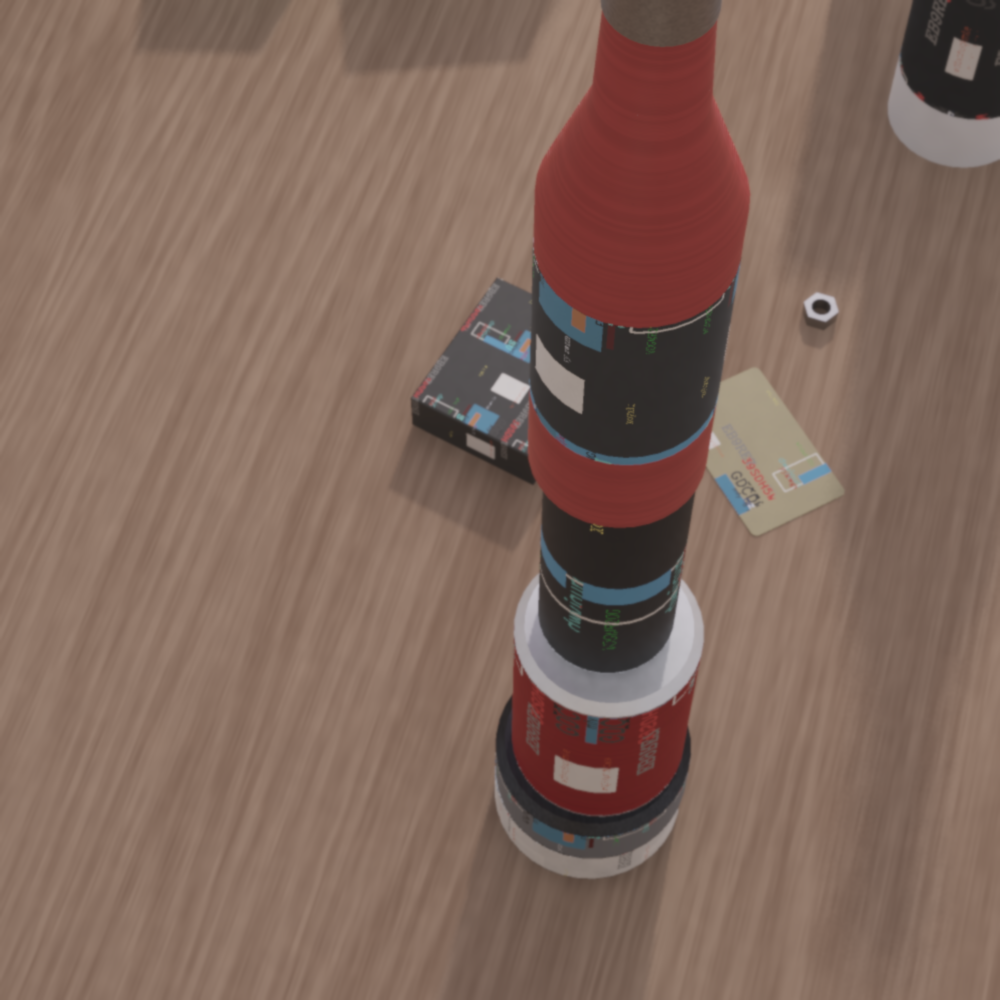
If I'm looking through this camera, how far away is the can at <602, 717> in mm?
821 millimeters
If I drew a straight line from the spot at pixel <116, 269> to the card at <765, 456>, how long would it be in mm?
356 millimeters
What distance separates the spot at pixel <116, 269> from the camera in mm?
1141 millimeters
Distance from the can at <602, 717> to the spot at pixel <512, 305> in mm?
332 millimeters
